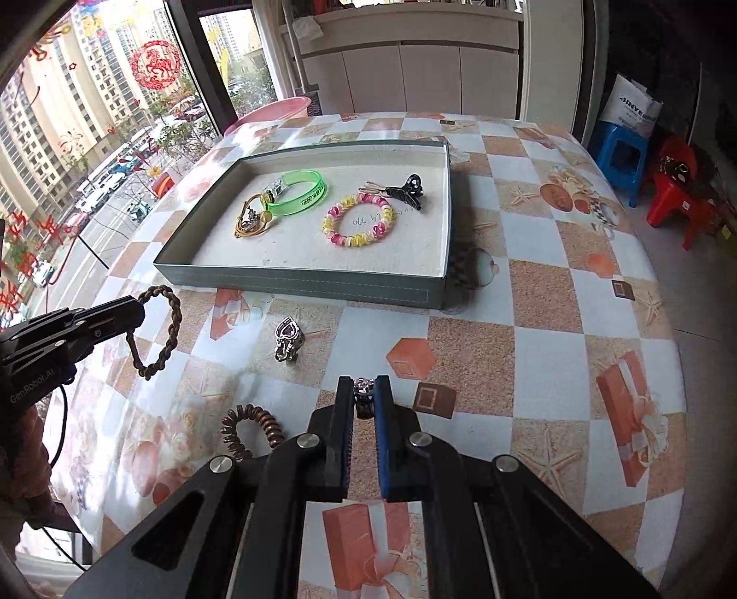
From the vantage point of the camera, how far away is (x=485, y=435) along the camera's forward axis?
0.496ft

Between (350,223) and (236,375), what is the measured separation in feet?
0.560

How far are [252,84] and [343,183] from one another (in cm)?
144.5

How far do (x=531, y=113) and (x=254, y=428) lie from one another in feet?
5.005

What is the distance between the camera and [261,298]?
23.6 centimetres

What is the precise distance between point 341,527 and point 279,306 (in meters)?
0.173

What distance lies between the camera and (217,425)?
7.09 inches

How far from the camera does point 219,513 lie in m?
0.046

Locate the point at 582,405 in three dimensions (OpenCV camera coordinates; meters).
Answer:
(0.152, 0.062, 0.143)

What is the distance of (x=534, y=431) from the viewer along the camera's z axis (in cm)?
14.4

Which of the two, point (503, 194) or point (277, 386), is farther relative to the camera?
point (503, 194)

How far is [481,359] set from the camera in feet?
0.584

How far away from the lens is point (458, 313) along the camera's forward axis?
199 millimetres

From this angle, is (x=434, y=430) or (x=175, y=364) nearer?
(x=434, y=430)

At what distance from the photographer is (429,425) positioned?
162mm

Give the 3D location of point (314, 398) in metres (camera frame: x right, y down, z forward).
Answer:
(-0.031, 0.056, 0.183)

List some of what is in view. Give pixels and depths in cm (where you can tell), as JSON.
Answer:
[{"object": "silver star hair clip", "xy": [364, 396], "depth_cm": 11.5}, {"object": "brown spiral hair tie", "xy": [254, 429]}, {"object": "purple heart pendant", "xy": [288, 339], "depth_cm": 20.5}]

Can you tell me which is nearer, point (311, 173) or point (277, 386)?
point (277, 386)
